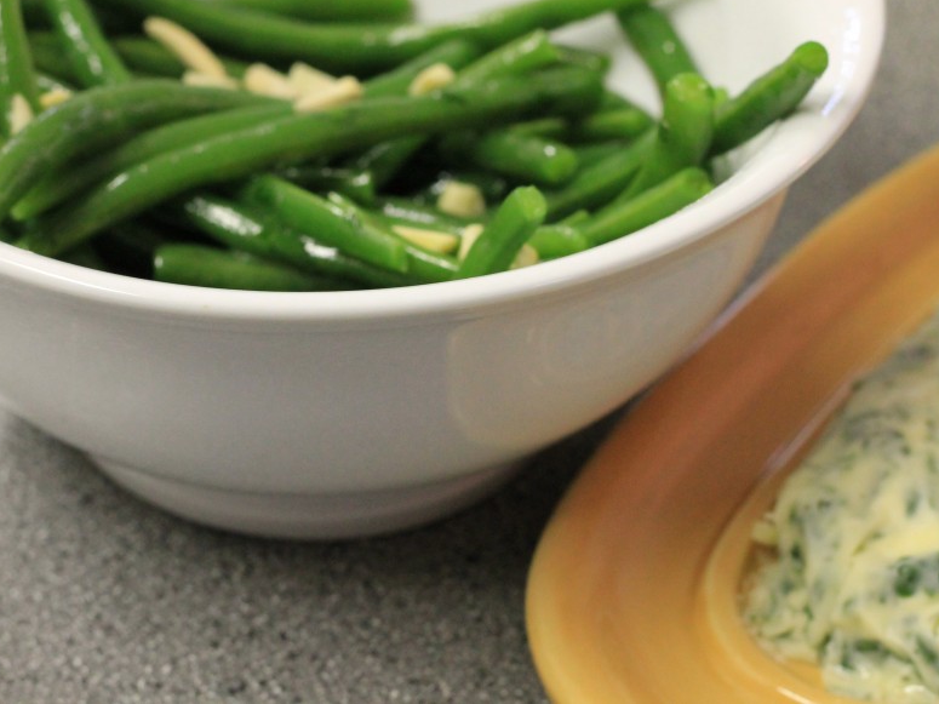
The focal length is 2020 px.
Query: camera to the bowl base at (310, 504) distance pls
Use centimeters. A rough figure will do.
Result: 29
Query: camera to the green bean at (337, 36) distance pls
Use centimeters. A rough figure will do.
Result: 35
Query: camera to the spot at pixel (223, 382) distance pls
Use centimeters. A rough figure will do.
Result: 26
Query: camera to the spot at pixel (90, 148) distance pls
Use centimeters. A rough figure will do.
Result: 30
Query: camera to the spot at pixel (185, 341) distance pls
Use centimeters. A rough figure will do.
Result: 26
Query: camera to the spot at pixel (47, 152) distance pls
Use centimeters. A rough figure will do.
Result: 29
